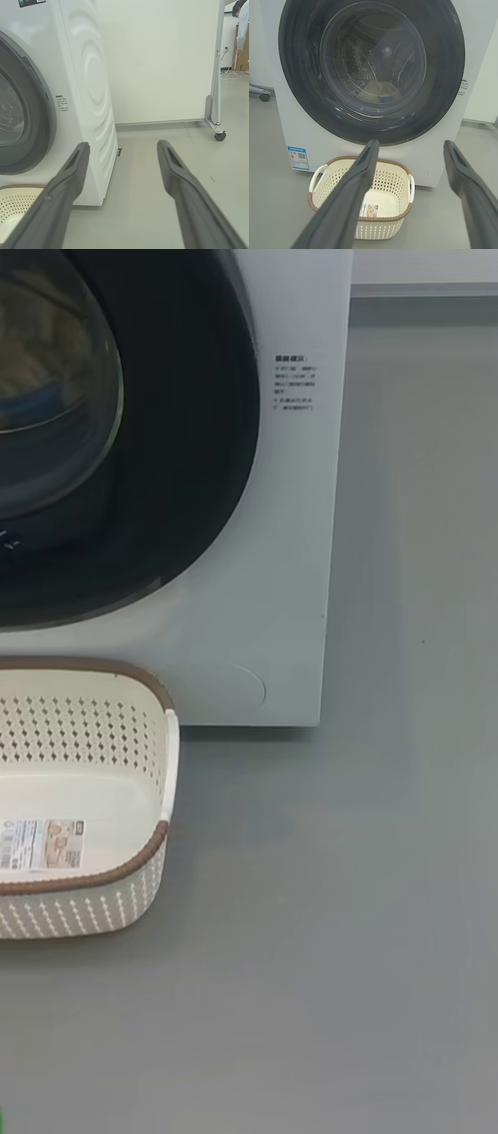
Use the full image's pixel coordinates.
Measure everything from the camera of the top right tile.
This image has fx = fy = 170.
Q: What's the camera's distance to point x=457, y=59? (Unit: centimetres)
A: 37.1 cm.
Q: the depth at the perforated steel drum at x=352, y=62? (Unit: centimetres)
A: 50.9 cm.
Q: What depth does the camera see point x=253, y=51 at? (Unit: centimetres)
A: 117.0 cm.
Q: Distance, point x=414, y=167 to the perforated steel drum at x=352, y=62? (Unit: centimetres)
A: 40.9 cm.
